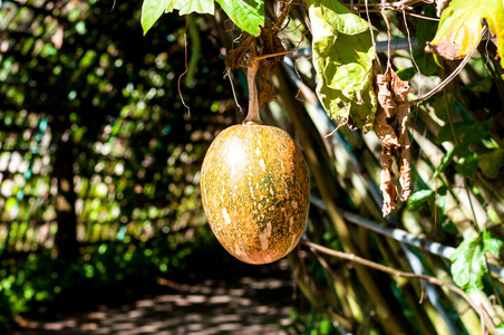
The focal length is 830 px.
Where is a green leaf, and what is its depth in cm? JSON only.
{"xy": [468, 265], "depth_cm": 137.0}
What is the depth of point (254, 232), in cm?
102.2
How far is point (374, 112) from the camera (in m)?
0.94
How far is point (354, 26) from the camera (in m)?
0.93
